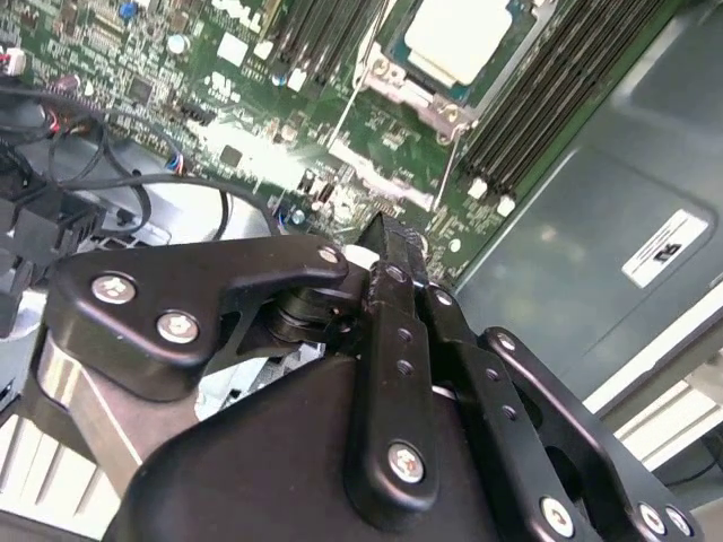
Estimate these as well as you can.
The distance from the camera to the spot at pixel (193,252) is 0.09 meters.
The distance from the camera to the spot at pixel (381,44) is 0.23 meters.
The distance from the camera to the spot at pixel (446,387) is 0.10 meters.
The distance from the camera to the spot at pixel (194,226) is 0.30 meters.
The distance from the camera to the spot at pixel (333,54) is 0.24 meters.
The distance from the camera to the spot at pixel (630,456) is 0.10 meters.
